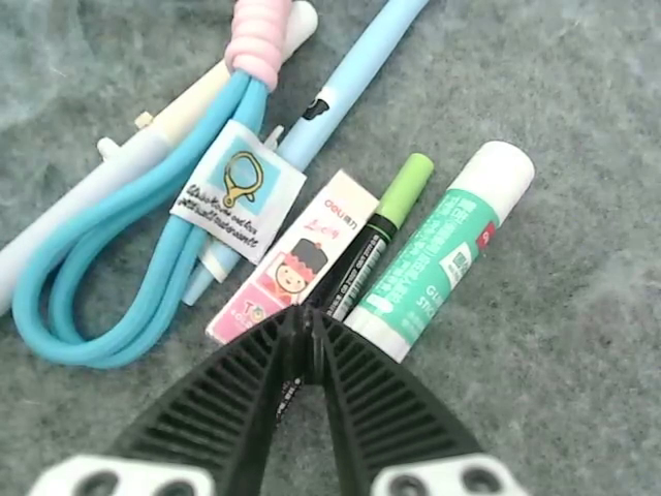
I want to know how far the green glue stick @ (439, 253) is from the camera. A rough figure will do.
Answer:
0.13 meters.
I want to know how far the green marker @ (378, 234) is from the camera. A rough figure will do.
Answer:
0.14 meters.
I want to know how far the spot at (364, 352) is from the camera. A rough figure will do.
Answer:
0.11 meters.
